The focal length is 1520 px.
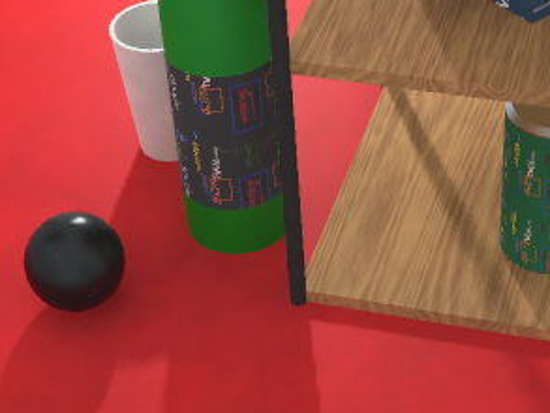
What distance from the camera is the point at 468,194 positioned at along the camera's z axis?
1075 millimetres

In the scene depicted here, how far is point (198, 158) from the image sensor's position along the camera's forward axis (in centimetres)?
101.1

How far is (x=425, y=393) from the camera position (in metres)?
0.945

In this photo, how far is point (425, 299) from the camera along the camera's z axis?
3.266ft

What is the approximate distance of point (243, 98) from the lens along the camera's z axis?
0.974 metres

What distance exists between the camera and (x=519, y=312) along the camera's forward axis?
98.0cm

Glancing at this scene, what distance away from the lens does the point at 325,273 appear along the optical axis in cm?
102.1

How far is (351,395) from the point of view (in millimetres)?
948

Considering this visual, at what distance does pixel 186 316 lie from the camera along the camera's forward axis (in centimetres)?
101.2
